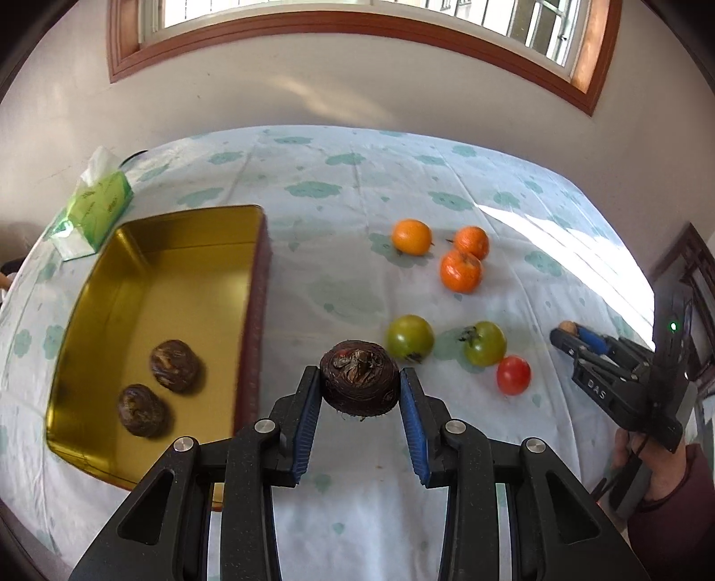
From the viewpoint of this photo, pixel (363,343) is 12 cm away.
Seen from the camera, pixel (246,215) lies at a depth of 23 cm.
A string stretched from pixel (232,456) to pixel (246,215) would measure 22 cm.
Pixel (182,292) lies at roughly 22 cm from the camera.
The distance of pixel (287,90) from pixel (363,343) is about 74 cm.
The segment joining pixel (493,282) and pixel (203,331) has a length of 28 cm.
